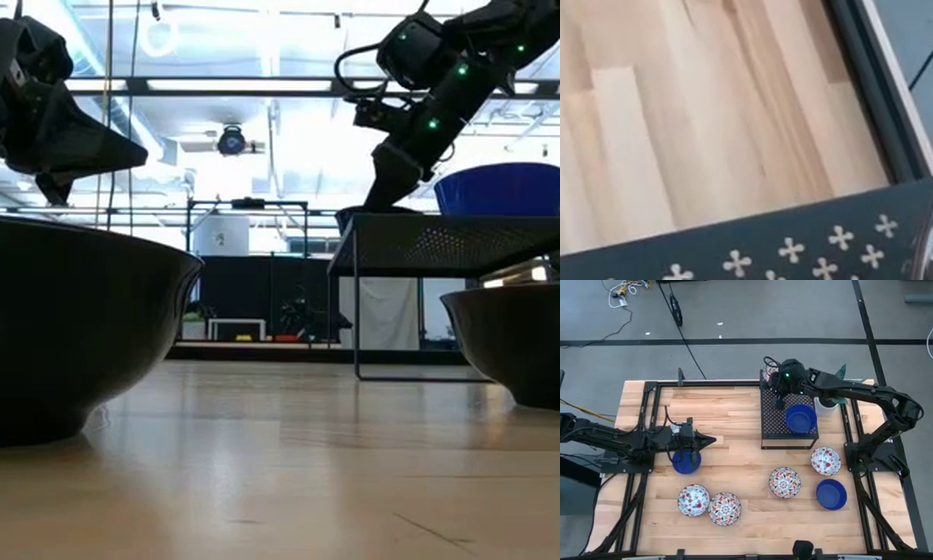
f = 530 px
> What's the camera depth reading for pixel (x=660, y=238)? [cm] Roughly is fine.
Maybe 15cm.
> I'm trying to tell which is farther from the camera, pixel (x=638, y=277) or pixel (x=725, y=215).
I'd go with pixel (x=725, y=215).
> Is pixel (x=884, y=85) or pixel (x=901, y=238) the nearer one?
Looks like pixel (x=901, y=238).
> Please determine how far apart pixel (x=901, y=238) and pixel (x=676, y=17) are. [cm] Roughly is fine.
I get 23cm.
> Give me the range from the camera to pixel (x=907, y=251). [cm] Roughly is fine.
Somewhere near 16cm.
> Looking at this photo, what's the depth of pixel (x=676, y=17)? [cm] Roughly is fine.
It's roughly 35cm from the lens.
